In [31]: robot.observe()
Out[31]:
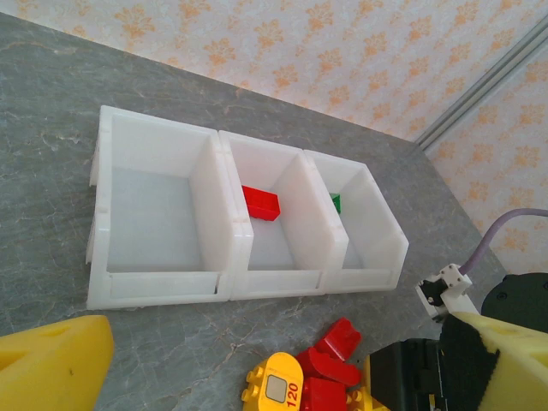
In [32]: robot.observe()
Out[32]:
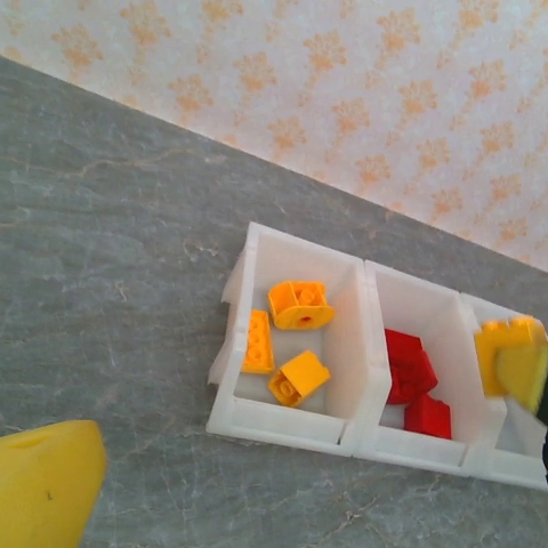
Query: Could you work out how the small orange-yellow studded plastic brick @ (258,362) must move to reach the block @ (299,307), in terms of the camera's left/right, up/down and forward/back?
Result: right 36 millimetres, up 47 millimetres, forward 23 millimetres
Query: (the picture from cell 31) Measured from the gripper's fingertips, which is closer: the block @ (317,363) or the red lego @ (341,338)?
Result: the block
